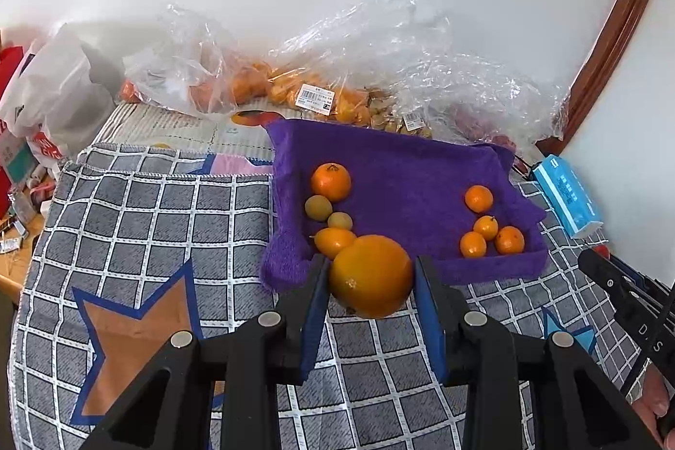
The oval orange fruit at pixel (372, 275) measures 3.2 centimetres across.
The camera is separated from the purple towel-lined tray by 39.1 centimetres.
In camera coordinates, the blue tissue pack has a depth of 41.6 centimetres.
